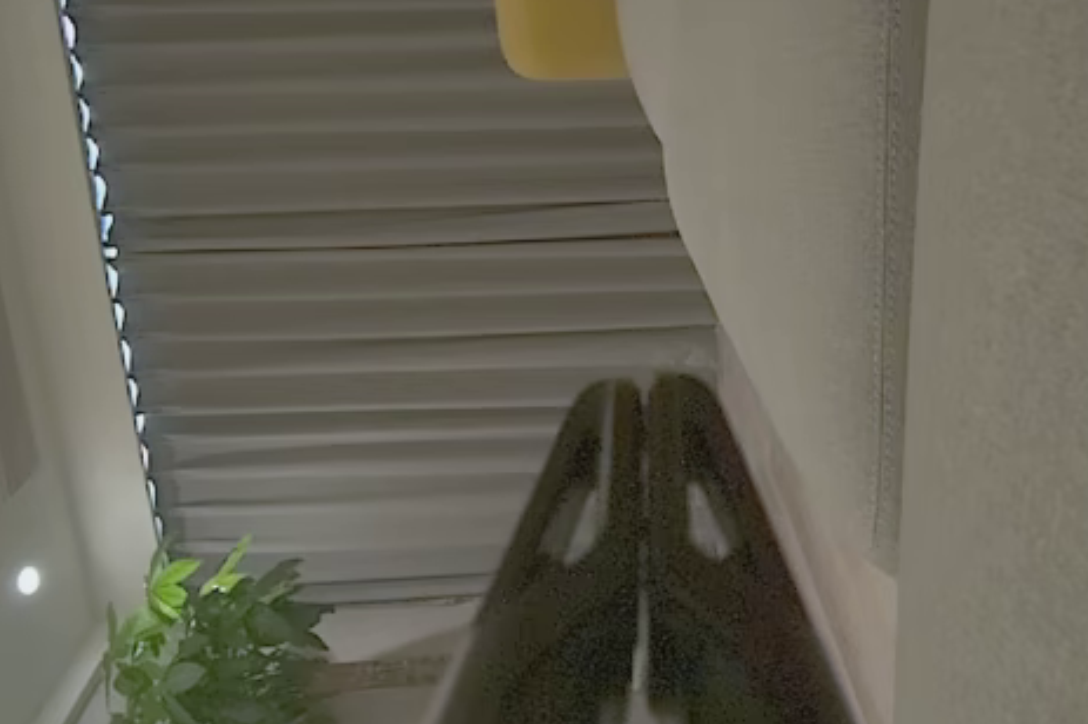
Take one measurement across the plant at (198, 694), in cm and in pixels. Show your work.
Actual span: about 58.7 cm
Endpoints: (108, 707), (318, 678)
Span in pixels = sqrt((318 - 108)^2 + (707 - 678)^2) = 212 px
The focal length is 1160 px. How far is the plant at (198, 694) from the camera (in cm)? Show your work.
Distance from the camera = focal length * actual span / span in pixels = 1160 * 58.7 / 212 = 321.2 cm
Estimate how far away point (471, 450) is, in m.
4.063
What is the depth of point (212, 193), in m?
3.706
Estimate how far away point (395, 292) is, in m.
3.854
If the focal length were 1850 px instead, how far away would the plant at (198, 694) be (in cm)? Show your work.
Distance from the camera = focal length * actual span / span in pixels = 1850 * 58.7 / 212 = 512.2 cm
